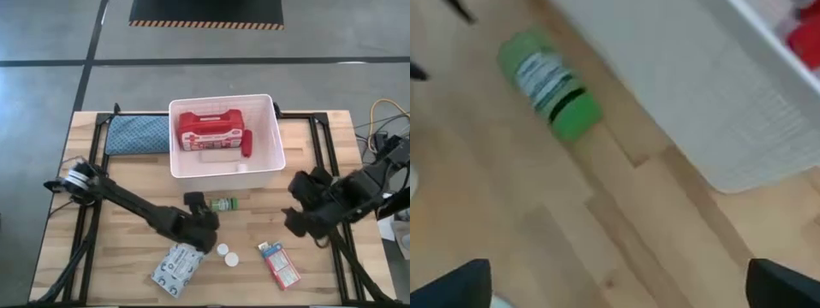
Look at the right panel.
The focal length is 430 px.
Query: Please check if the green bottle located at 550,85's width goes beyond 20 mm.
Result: Yes.
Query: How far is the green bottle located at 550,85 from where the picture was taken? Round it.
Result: 14 in, roughly.
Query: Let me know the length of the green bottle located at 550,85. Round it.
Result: It's 4 in long.
